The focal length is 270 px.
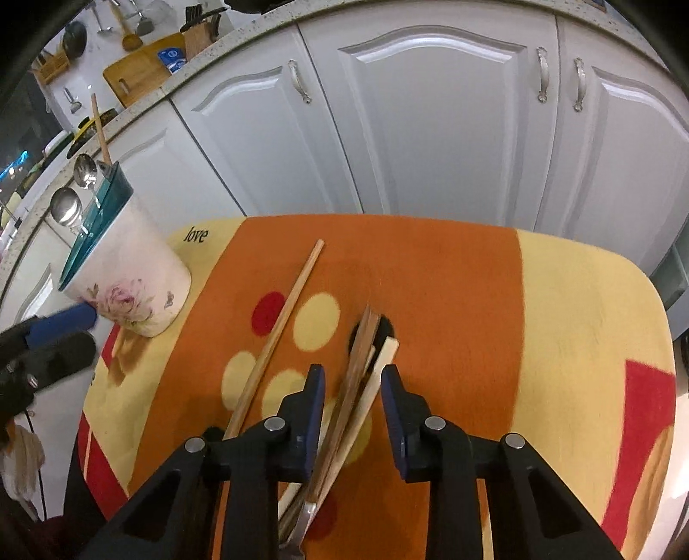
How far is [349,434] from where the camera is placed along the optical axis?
5.01 inches

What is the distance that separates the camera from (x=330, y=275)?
190 mm

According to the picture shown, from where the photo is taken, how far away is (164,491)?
4.5 cm

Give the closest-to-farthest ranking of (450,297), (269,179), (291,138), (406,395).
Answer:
1. (406,395)
2. (450,297)
3. (291,138)
4. (269,179)

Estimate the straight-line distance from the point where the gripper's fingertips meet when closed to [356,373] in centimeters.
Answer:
1.4

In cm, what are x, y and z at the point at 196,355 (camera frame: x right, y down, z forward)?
(-12.2, 4.0, 18.9)

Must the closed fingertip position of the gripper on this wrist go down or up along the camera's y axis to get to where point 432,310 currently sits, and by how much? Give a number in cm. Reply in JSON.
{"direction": "up", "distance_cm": 3.3}

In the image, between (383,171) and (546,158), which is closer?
(546,158)

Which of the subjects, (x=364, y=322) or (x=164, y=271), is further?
(x=164, y=271)

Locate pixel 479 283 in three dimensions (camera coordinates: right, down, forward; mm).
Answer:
(84, -14, 154)

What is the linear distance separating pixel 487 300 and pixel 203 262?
0.26 metres

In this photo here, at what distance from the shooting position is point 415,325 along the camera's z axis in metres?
0.15

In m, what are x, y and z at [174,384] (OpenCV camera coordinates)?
(-0.143, 0.066, 0.180)

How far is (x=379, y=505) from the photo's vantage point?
106mm

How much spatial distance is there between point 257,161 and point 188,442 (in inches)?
29.10

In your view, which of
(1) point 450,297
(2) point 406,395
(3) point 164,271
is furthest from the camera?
(3) point 164,271

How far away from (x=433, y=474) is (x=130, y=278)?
23.7 centimetres

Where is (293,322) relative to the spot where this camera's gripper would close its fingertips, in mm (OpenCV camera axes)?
(-37, -25, 48)

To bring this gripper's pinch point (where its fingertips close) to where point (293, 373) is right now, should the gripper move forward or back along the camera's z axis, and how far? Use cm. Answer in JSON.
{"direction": "forward", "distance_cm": 2.9}

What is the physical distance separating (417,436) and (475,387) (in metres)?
0.07

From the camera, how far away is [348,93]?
38.9cm

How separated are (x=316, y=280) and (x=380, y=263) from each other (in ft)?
0.15

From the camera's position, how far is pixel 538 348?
0.399ft

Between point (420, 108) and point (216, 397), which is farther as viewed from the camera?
point (420, 108)

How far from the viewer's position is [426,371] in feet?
0.45

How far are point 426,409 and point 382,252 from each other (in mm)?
125

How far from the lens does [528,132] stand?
0.32m
